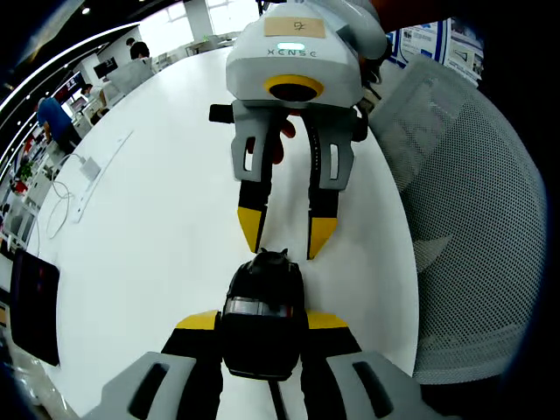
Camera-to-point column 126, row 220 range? 22.4 cm, roughly.
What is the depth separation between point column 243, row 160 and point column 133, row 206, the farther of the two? I'd say 9.7 cm.
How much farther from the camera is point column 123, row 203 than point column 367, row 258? That's about 6.9 cm.
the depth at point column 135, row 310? Around 16.1 cm.
